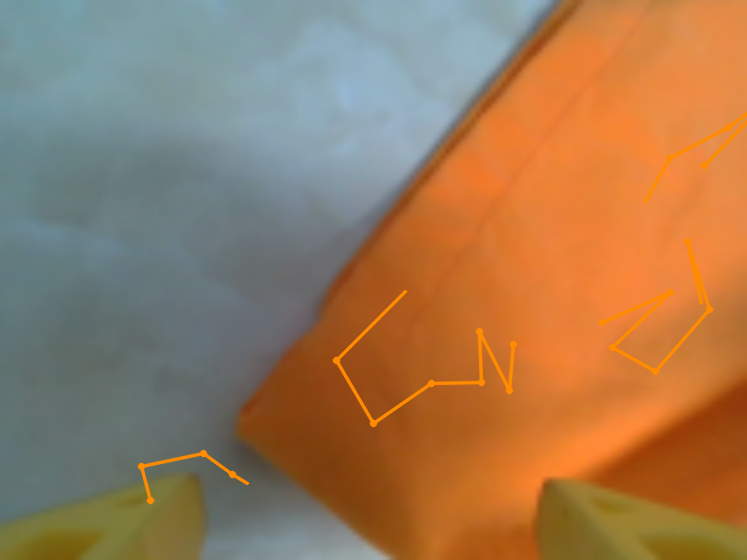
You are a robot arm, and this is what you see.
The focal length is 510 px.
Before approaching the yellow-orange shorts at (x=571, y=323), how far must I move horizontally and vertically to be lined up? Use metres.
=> 0.060 meters to the right and 0.003 meters up
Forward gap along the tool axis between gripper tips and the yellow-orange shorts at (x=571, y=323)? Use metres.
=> 0.067 meters
